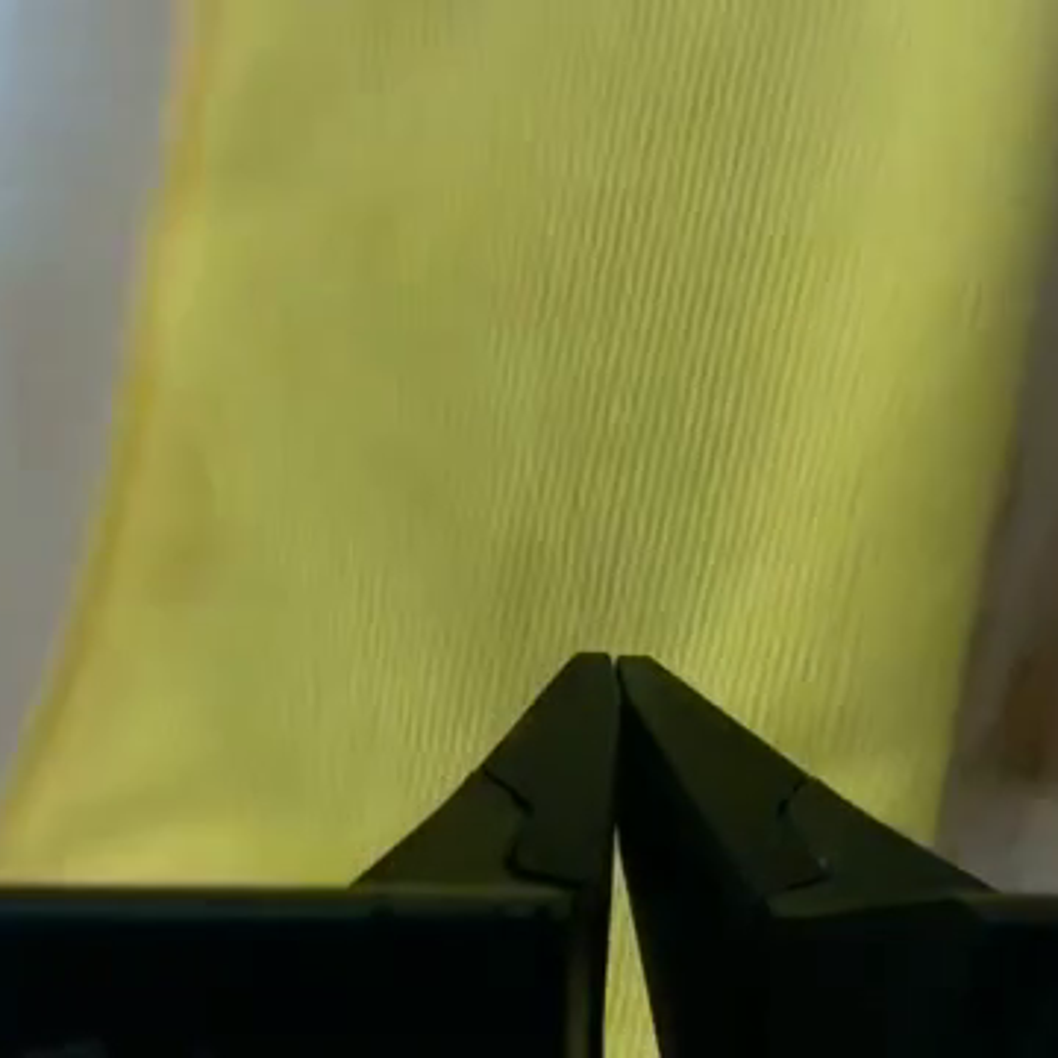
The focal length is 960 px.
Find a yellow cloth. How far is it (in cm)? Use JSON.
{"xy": [598, 248], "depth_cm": 15.4}
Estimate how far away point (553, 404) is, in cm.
15.6
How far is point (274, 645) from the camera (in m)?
0.17
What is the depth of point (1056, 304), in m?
0.15
